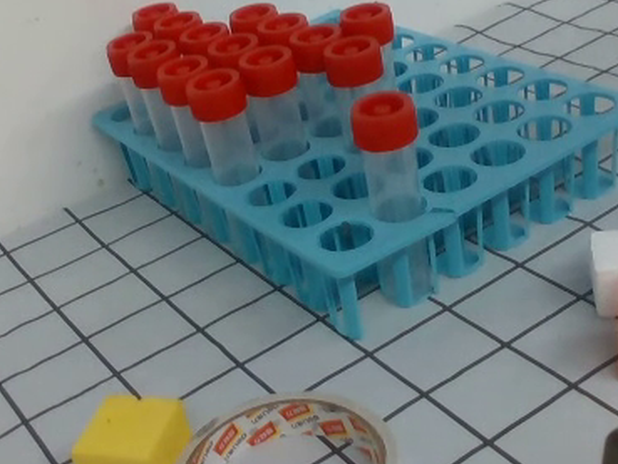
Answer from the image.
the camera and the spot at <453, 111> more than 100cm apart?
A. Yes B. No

B

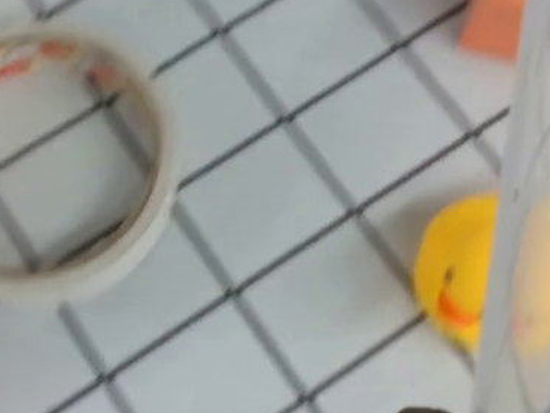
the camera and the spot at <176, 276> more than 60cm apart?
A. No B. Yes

A

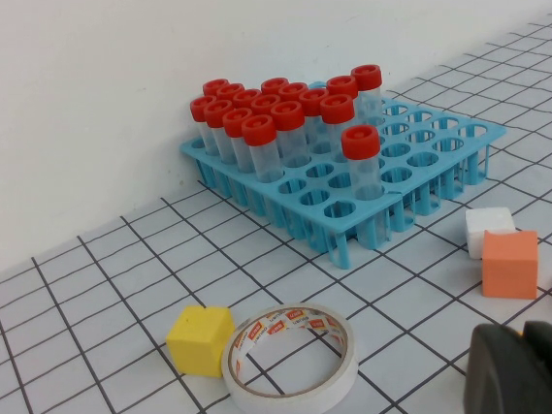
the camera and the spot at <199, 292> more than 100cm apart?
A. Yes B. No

B

